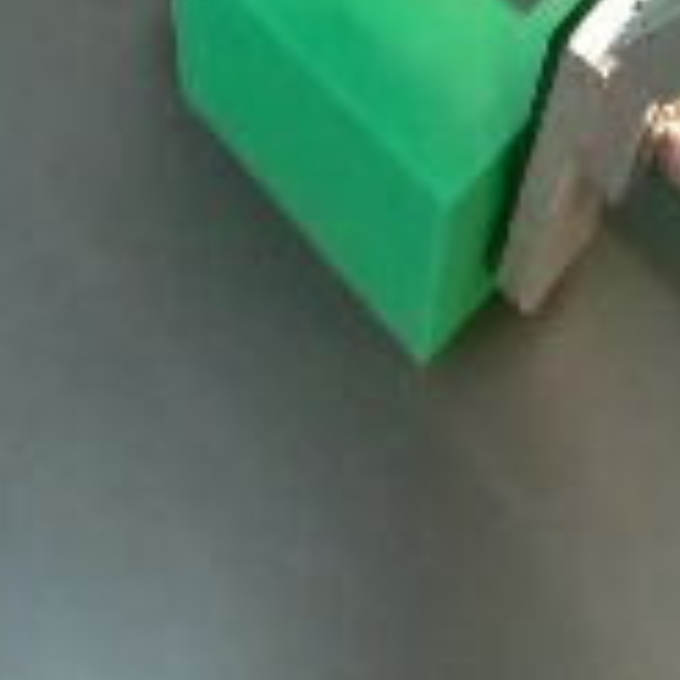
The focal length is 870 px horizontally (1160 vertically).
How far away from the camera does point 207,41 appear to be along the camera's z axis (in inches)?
5.48

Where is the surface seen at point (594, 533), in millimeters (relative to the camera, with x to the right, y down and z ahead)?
(35, 20, 126)

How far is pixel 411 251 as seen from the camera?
0.121 m

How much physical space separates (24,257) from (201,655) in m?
0.059

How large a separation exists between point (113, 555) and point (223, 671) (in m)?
0.020

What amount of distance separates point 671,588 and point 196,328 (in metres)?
0.074

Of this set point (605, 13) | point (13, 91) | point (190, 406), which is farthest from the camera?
point (13, 91)

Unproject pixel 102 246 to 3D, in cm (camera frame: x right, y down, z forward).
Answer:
(-4.0, -1.2, 14.2)

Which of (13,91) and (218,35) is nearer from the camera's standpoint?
(218,35)

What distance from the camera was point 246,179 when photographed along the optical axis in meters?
0.149

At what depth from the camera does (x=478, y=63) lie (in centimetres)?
12.1

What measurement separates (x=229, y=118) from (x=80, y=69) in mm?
34

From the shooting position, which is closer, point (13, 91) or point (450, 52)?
point (450, 52)

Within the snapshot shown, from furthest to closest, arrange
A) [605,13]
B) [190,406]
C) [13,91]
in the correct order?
[13,91] > [190,406] > [605,13]

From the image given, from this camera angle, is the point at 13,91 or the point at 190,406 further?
the point at 13,91

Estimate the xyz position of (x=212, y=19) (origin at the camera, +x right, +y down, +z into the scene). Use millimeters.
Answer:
(-20, -38, 135)

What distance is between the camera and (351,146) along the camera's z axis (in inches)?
4.76

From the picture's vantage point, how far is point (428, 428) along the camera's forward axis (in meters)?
0.131

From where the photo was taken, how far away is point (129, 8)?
166 millimetres

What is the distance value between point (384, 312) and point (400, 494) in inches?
0.86

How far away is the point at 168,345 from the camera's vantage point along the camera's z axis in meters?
0.135

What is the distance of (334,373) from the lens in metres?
0.134
